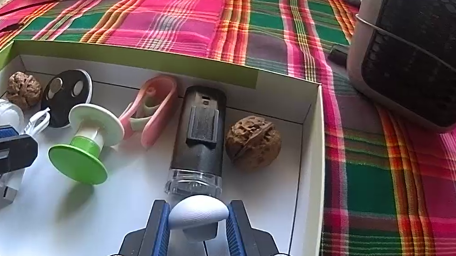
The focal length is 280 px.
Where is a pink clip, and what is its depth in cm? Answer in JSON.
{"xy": [148, 114], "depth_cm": 16.7}
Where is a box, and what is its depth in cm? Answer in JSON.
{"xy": [60, 226], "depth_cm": 13.1}
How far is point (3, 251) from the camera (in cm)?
11.7
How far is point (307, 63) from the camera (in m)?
0.22
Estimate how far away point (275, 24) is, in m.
0.27
